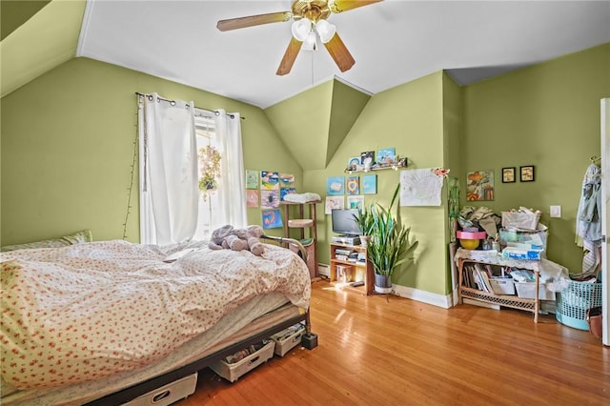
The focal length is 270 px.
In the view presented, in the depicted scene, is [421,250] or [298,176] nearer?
[421,250]

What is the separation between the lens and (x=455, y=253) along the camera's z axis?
10.1 ft

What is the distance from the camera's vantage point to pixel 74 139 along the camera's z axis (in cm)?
253

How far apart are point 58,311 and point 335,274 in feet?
10.5

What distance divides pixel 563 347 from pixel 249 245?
8.69 ft

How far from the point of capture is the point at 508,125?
3.08 meters

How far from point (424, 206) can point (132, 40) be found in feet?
11.1

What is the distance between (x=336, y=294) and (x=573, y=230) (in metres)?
2.59

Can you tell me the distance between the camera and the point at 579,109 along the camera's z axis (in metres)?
2.66

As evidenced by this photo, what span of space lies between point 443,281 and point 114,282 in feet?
10.1

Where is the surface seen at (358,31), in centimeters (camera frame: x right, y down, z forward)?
(46, -145, 226)

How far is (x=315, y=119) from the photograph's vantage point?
369 centimetres

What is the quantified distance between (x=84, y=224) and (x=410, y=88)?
3841 mm

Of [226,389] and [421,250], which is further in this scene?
[421,250]

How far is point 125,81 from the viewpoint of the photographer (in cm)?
283

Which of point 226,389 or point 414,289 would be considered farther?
point 414,289

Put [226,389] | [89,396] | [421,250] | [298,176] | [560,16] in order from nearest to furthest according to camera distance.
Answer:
1. [89,396]
2. [226,389]
3. [560,16]
4. [421,250]
5. [298,176]

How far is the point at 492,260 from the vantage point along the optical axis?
2.81 m

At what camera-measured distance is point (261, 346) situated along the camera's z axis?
197 cm

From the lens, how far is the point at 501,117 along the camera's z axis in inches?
123

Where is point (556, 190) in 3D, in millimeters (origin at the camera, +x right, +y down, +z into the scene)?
(2635, -135, 2787)

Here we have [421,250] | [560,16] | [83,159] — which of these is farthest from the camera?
[421,250]

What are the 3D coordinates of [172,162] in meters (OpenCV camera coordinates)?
(-1.55, -0.47, 3.09)
